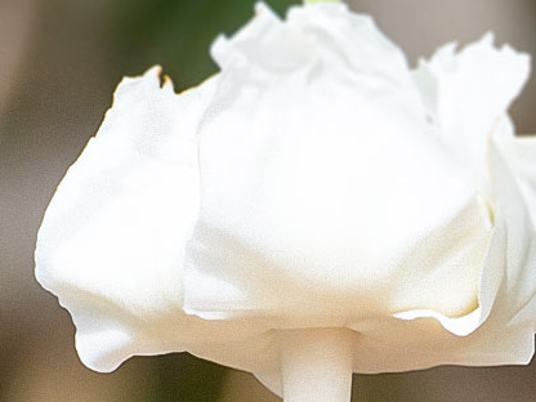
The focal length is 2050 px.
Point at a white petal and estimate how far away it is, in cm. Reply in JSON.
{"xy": [326, 187], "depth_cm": 45.3}
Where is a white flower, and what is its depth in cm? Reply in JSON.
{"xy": [311, 208], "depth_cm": 45.2}
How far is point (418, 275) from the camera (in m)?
0.462
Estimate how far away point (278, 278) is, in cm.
45.7
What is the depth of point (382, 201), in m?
0.455
